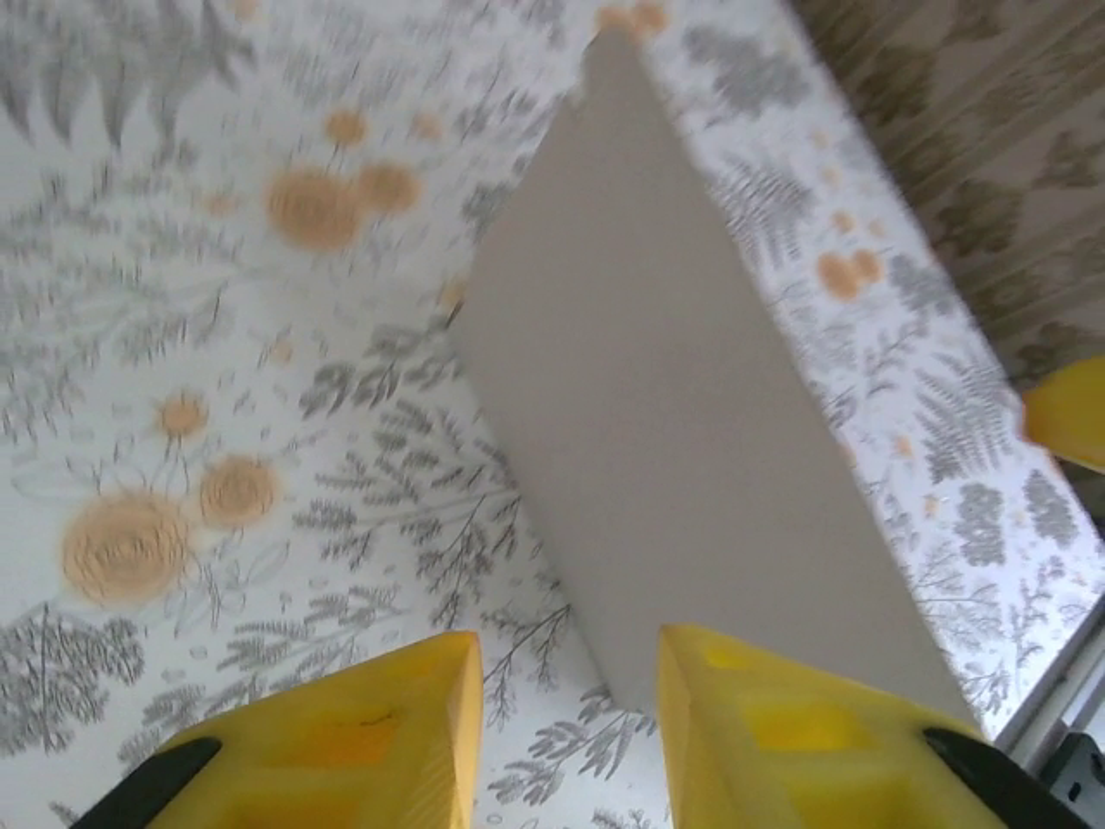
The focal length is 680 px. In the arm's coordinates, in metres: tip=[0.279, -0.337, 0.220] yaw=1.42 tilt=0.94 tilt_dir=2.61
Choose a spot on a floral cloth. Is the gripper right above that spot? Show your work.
Floral cloth: pixel (259, 493)
Where the gripper would land: (333, 687)
Gap right in the picture ~ -0.038 m
Gap up in the picture ~ 0.074 m
Picture right, in the arm's axes = (cos(yaw), sin(yaw)) = (cos(1.42), sin(1.42)) = (0.150, 0.989)
Picture up, in the arm's axes = (-sin(yaw), cos(yaw)) = (-0.989, 0.150)
Move = gap right * picture right + gap up * picture up = -0.038 * (0.150, 0.989) + 0.074 * (-0.989, 0.150) = (-0.079, -0.026) m
Goal = tip + move = (0.279, -0.337) + (-0.079, -0.026) = (0.200, -0.363) m
Length of the move = sqrt((-0.079)**2 + (-0.026)**2) = 0.083 m
Lined up (within 0.02 m)? 0.083 >= 0.02, so no
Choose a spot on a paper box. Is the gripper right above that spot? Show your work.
Paper box: pixel (693, 496)
Where the gripper would land: (333, 687)
Gap right in the picture ~ 0.082 m
Gap up in the picture ~ 0.053 m
Picture right, in the arm's axes = (cos(yaw), sin(yaw)) = (cos(1.42), sin(1.42)) = (0.150, 0.989)
Picture up, in the arm's axes = (-sin(yaw), cos(yaw)) = (-0.989, 0.150)
Move = gap right * picture right + gap up * picture up = 0.082 * (0.150, 0.989) + 0.053 * (-0.989, 0.150) = (-0.040, 0.089) m
Goal = tip + move = (0.279, -0.337) + (-0.040, 0.089) = (0.239, -0.248) m
Length of the move = sqrt((-0.040)**2 + 0.089**2) = 0.098 m
Lined up (within 0.02 m)? 0.098 >= 0.02, so no
